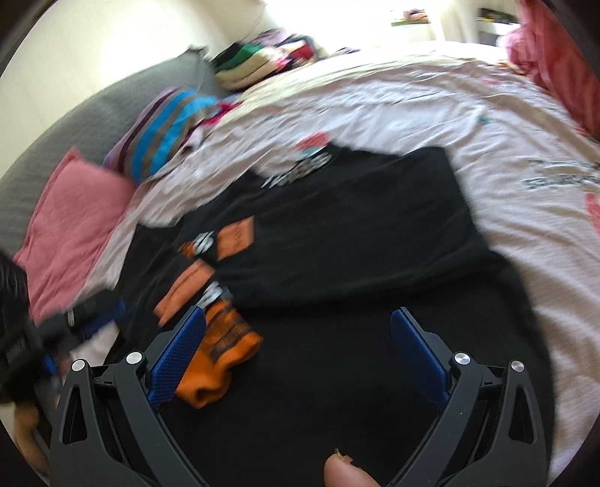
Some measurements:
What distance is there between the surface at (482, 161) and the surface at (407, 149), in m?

0.105

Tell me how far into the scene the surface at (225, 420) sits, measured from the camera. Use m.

0.126

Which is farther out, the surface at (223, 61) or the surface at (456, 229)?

surface at (223, 61)

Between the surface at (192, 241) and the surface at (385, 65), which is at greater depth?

surface at (385, 65)

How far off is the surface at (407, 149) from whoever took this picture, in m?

0.263

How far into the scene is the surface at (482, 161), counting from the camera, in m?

0.193

